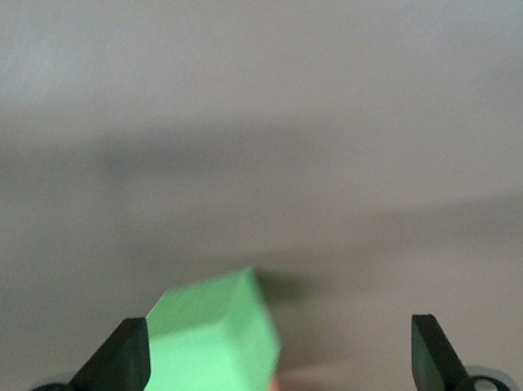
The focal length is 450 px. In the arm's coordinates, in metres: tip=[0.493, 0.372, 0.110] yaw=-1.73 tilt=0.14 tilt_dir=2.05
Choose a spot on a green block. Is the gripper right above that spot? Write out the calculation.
Green block: at (213, 352)
Spot straight below the gripper: (311, 222)
Gap right in the picture ~ -0.042 m
Gap up in the picture ~ -0.043 m
Picture right, in the arm's axes = (cos(yaw), sin(yaw)) = (cos(-1.73), sin(-1.73)) = (-0.159, -0.987)
Picture up, in the arm's axes = (-sin(yaw), cos(yaw)) = (0.987, -0.159)
Move = gap right * picture right + gap up * picture up = -0.042 * (-0.159, -0.987) + (-0.043) * (0.987, -0.159) = (-0.036, 0.048) m
Target = tip + move = (0.493, 0.372) + (-0.036, 0.048) = (0.457, 0.420) m
Length of the move = sqrt((-0.036)**2 + 0.048**2) = 0.060 m
Lined up (within 0.02 m)? 0.060 >= 0.02, so no
